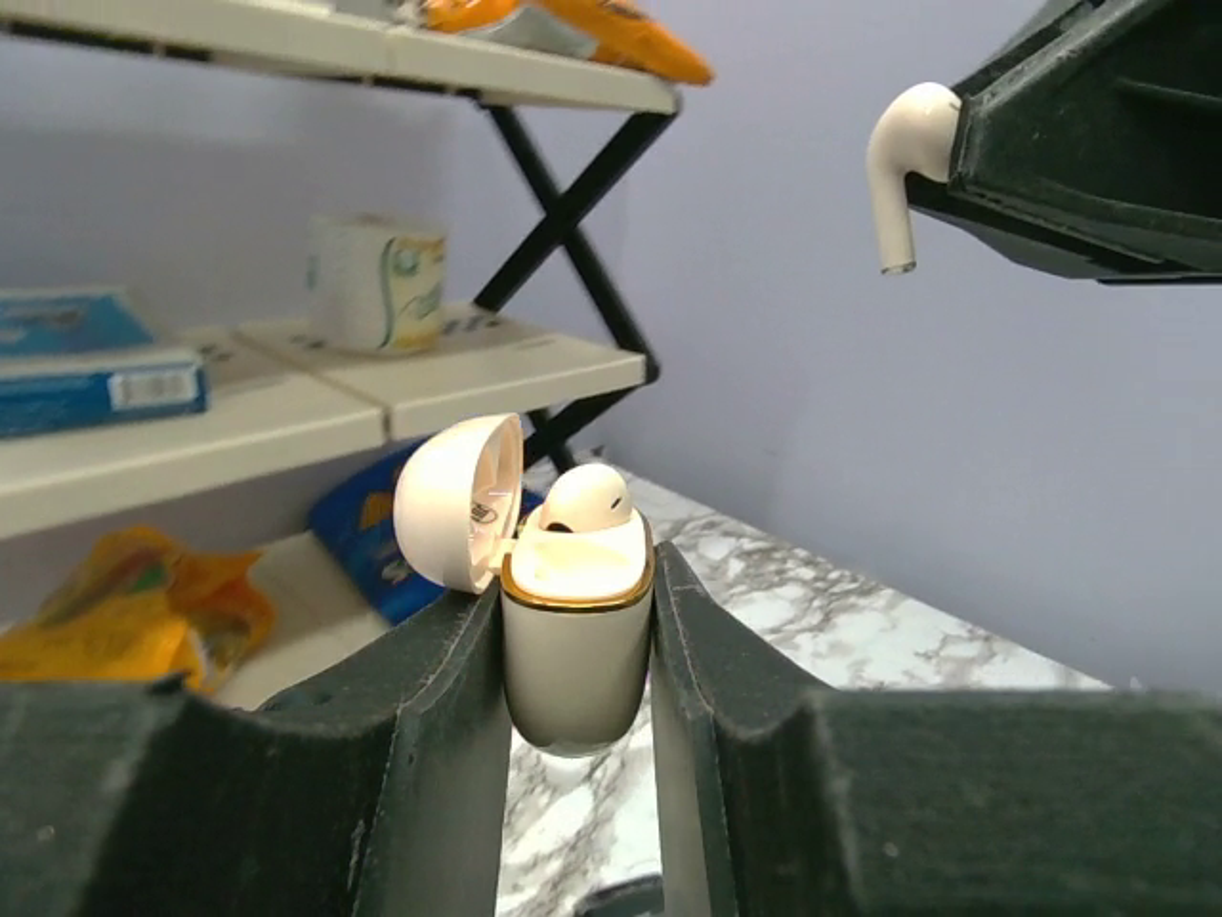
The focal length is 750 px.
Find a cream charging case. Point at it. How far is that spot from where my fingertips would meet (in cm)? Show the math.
Where the fingertips would meet: pixel (584, 562), depth ≈ 14.9 cm
Cream charging case: pixel (575, 587), depth ≈ 10.7 cm
Ahead = object depth - fingertip depth = 10.7 - 14.9 = -4.2 cm
Right of the fingertips ≈ 0.1 cm
Down from the fingertips ≈ -0.2 cm
Straight-line distance = √(ahead² + right² + down²) = √((-4.2)² + 0.1² + (-0.2)²) = 4.2 cm
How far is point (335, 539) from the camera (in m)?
0.678
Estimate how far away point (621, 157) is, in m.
0.576
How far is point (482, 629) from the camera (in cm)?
10.0
